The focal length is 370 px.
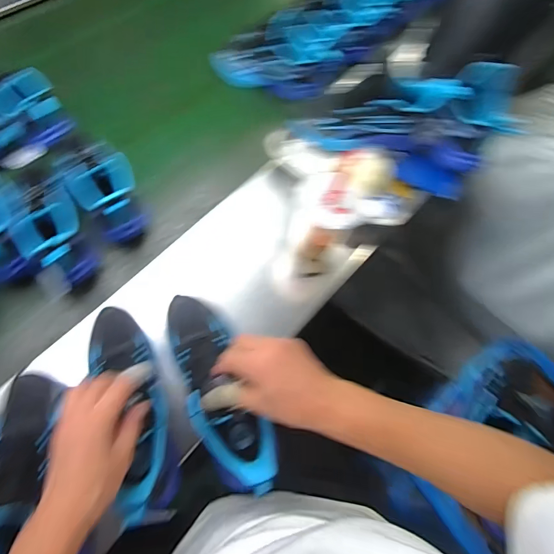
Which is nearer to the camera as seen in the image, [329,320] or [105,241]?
[105,241]

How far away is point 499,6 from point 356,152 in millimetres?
404

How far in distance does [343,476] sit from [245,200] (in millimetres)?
463

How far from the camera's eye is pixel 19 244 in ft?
1.590

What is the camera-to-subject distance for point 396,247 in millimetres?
1021

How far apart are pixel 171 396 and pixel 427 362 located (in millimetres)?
856

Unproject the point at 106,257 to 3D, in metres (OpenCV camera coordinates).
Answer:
(-0.277, -0.032, 0.570)

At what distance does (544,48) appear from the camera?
953 mm

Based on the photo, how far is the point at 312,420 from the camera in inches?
13.51

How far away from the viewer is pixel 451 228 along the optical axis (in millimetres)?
989

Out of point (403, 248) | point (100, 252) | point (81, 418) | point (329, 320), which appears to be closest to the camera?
point (81, 418)

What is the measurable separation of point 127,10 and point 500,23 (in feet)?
3.859

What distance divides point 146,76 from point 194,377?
4.549 ft

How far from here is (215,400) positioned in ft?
1.249

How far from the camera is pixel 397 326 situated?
3.608 ft

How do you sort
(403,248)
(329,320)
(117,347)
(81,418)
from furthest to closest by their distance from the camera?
(329,320) > (403,248) > (117,347) > (81,418)

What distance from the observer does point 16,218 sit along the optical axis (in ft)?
1.586

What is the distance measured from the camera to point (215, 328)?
503mm

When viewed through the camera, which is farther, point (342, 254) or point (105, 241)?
point (342, 254)

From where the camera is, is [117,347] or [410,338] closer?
[117,347]

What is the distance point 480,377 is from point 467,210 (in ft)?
1.407

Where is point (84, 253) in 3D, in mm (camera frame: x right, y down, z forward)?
(-292, -36, 528)

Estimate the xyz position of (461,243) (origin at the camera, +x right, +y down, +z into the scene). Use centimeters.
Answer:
(47.1, -9.1, 99.3)
